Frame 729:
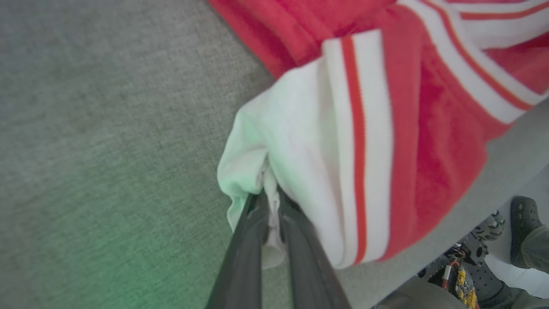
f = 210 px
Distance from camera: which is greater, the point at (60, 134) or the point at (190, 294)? The point at (190, 294)
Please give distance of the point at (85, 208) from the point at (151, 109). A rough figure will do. 5cm
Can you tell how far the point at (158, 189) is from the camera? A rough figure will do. 8cm
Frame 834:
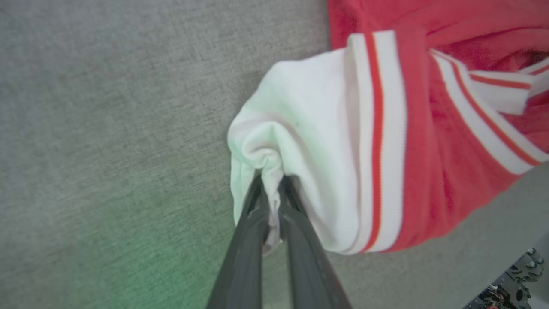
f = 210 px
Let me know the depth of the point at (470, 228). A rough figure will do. 14cm
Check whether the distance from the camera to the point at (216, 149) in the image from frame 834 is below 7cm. Nope
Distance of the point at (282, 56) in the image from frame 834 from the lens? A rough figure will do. 11cm
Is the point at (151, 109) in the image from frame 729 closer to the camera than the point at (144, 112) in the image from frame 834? Yep
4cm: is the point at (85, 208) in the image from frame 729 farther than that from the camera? Yep
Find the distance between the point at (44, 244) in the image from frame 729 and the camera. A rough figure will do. 8cm
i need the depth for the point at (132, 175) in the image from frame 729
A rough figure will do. 8cm
